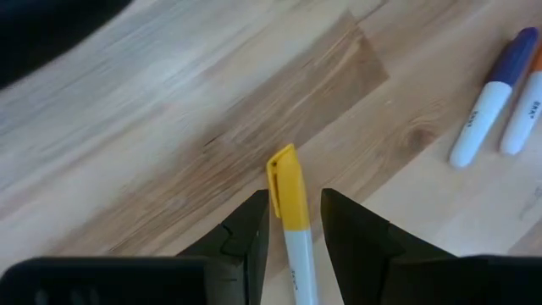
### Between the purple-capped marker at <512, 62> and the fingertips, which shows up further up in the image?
The purple-capped marker at <512, 62>

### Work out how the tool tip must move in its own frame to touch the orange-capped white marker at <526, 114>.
13.3 centimetres to the right / 2.4 centimetres up / 5.6 centimetres forward

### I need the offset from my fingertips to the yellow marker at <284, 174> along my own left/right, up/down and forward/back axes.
0.5 centimetres to the left / 0.5 centimetres up / 1.6 centimetres forward

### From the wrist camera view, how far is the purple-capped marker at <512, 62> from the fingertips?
Approximately 14.4 centimetres

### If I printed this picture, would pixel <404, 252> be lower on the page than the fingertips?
Yes

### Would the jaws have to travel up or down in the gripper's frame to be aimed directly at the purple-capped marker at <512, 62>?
Up

